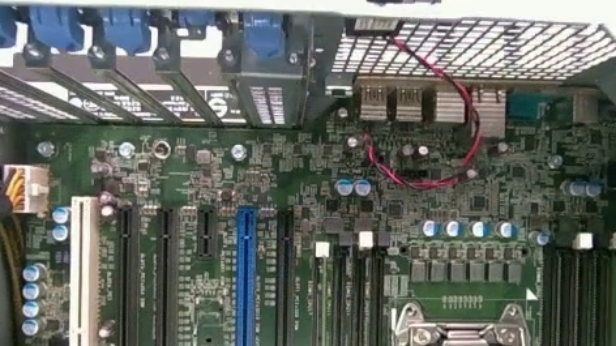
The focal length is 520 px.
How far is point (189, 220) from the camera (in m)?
0.273
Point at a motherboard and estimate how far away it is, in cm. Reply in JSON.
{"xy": [225, 273], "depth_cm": 27.4}
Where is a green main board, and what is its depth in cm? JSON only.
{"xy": [291, 169], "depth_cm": 27.6}
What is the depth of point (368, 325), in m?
0.276
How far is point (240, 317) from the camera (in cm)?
26.7
